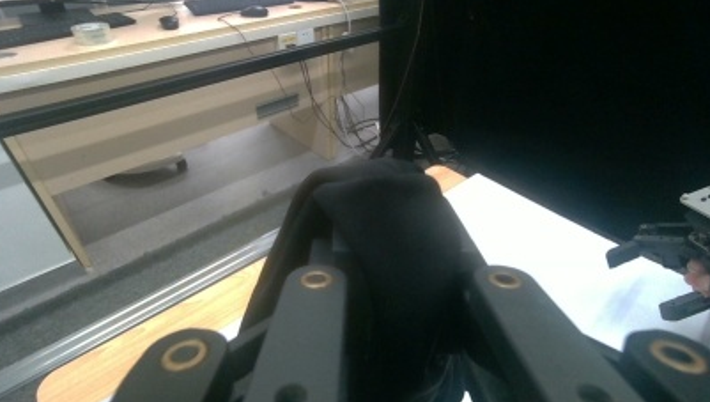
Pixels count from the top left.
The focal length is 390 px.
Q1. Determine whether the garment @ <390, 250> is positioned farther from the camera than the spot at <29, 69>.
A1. No.

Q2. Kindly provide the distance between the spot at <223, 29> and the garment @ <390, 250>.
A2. Roughly 149 cm.

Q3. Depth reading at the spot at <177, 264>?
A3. Roughly 144 cm.

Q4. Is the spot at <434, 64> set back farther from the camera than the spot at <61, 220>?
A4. Yes.

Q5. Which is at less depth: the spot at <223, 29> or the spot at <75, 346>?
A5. The spot at <75, 346>.

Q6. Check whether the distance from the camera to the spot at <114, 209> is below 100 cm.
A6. No.

